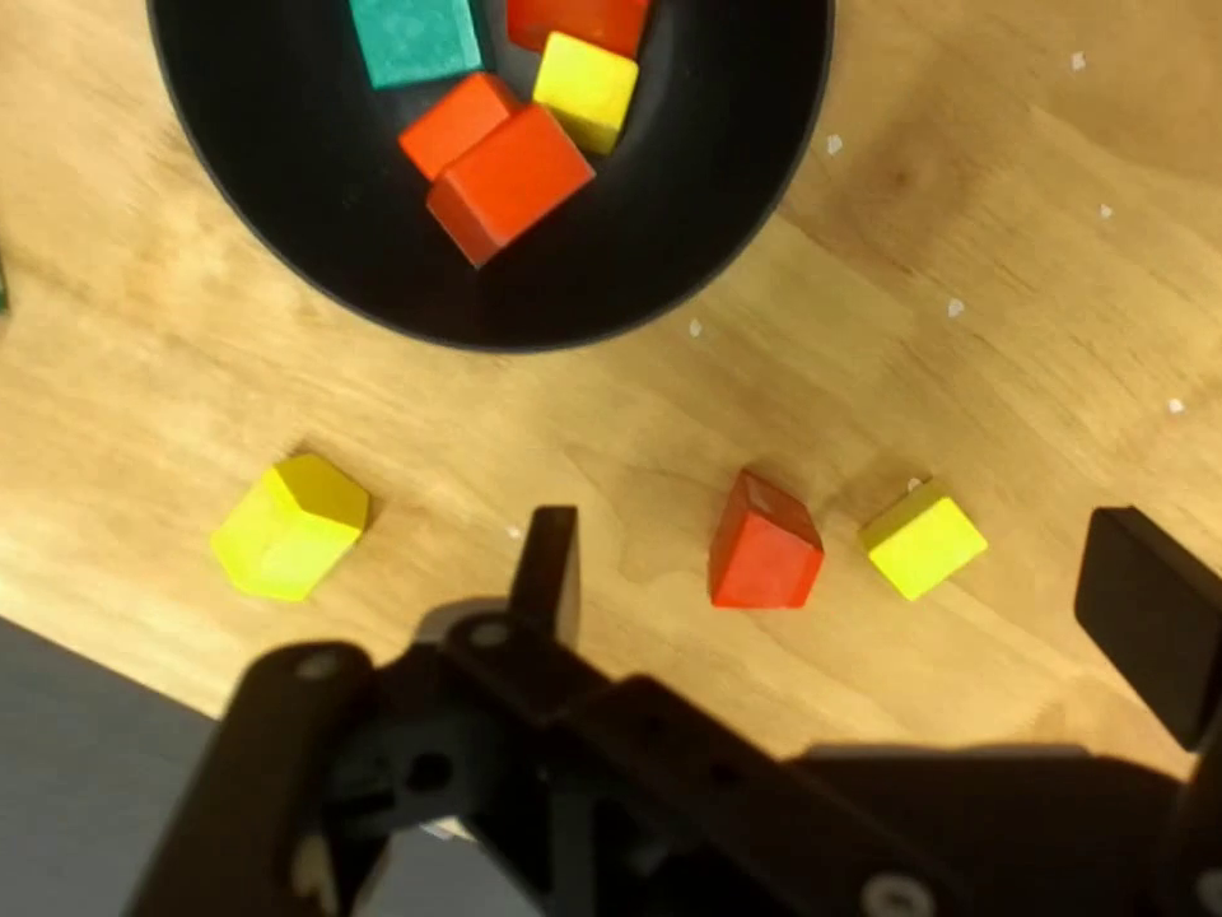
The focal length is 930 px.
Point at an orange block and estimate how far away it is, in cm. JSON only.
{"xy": [523, 170], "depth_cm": 26.5}
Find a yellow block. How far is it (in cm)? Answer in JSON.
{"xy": [292, 530], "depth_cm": 31.7}
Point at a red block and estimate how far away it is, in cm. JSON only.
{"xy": [766, 552], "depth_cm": 32.3}
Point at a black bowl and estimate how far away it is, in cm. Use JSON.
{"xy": [292, 125], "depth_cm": 27.8}
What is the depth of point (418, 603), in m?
0.374
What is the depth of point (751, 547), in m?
0.322
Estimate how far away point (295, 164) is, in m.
0.276
